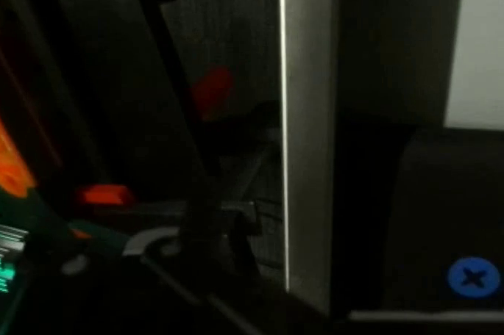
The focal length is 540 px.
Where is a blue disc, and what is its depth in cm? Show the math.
Position in the image: (473, 276)
Opposite edges: (447, 277), (500, 277)
Size in the image = 500 - 447 = 53 px
Actual size ≈ 2.1 cm
Distance from the camera = focal length × actual size / size in the image = 540 × 2.1 / 53 = 21.4 cm
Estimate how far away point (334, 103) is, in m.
0.18
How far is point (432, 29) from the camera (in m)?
0.22
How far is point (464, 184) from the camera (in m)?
0.21
